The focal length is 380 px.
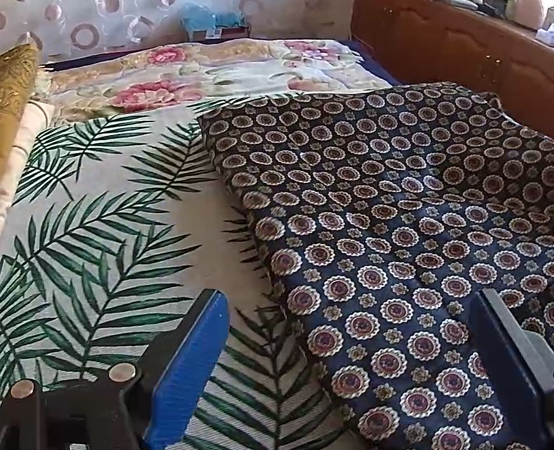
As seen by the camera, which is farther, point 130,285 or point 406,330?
point 130,285

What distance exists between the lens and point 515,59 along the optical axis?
3.871 feet

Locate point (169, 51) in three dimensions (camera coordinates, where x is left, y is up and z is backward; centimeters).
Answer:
(41.0, 61.0, -125.0)

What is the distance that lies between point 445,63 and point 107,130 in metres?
1.645

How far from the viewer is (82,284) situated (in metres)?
0.202

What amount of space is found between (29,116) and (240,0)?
1.861m

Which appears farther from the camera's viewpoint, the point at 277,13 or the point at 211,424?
the point at 277,13

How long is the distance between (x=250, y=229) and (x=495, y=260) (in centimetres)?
14.6

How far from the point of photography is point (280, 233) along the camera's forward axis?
0.702ft

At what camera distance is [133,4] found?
1621 mm

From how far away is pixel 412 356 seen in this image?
0.159 m

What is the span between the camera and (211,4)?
1.771 meters

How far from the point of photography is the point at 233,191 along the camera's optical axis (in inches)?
9.88

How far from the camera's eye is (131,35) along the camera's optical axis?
172.3 cm

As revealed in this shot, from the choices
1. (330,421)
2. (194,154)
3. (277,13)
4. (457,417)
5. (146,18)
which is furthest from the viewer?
(277,13)

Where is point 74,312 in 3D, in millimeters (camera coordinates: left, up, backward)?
(114, -49, -188)

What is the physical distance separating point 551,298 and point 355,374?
120 millimetres

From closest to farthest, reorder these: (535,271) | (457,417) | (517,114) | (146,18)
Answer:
1. (457,417)
2. (535,271)
3. (517,114)
4. (146,18)

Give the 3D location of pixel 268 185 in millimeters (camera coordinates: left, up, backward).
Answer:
(6, 25, -245)

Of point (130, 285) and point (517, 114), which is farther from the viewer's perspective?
point (517, 114)

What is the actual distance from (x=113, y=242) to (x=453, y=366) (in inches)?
8.00

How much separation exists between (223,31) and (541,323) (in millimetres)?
1894

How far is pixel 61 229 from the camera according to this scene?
0.231 m
